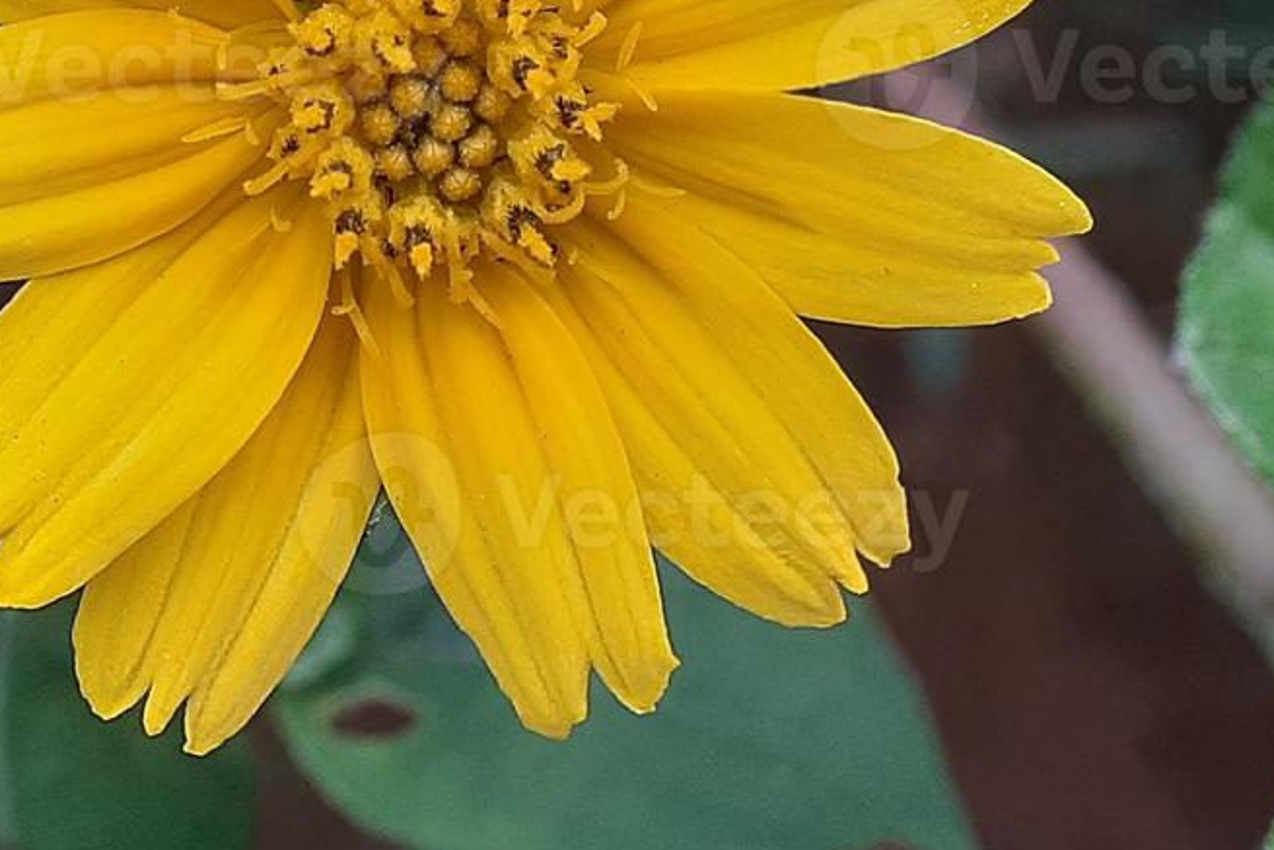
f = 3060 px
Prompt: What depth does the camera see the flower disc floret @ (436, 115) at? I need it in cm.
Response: About 7.8 cm

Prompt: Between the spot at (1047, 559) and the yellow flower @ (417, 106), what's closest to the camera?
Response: The yellow flower @ (417, 106)

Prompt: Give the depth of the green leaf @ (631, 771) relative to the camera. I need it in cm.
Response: About 8.1 cm

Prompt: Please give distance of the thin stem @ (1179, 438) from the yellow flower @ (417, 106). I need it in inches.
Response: About 1.3 in

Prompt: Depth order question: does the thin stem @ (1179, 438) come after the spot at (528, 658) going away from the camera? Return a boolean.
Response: True

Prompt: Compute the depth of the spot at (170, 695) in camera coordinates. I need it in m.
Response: About 0.072 m

